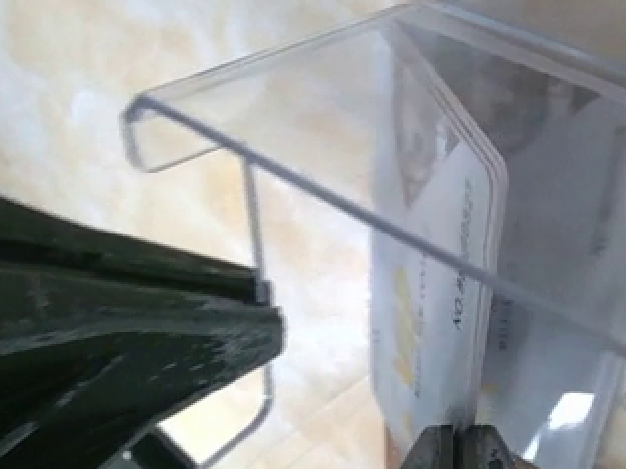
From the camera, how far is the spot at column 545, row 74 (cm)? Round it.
14 cm, roughly.
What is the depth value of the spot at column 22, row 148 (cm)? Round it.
Its depth is about 31 cm.
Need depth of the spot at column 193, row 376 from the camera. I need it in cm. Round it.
16 cm.
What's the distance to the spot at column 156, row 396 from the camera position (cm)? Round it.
The depth is 15 cm.
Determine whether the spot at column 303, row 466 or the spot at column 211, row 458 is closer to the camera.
The spot at column 303, row 466 is closest.
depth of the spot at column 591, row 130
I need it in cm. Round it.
Around 14 cm.
